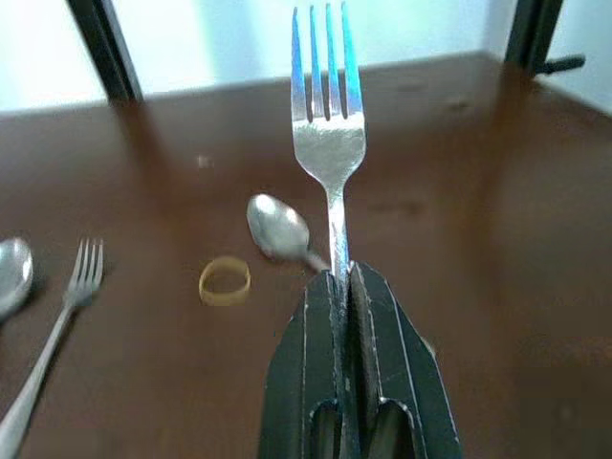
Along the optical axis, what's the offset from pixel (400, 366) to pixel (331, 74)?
55mm
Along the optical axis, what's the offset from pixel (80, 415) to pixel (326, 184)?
-81mm
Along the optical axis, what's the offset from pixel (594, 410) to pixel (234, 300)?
73mm
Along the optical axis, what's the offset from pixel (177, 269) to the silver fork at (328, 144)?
-161mm
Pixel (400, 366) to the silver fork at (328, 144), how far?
74mm
